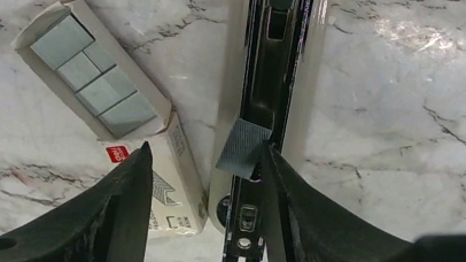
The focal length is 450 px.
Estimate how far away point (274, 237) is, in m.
0.111
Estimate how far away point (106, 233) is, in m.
0.091
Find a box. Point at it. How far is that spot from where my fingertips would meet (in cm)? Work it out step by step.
Where the fingertips would meet: at (206, 159), depth ≈ 14.9 cm
Box: at (67, 46), depth ≈ 16.4 cm
Forward = object depth - fingertip depth = 16.4 - 14.9 = 1.5 cm
Right of the fingertips ≈ -5.1 cm
Down from the fingertips ≈ -3.9 cm
Straight-line distance = √(forward² + right² + down²) = √(1.5² + (-5.1)² + (-3.9)²) = 6.6 cm
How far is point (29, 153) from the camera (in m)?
0.211
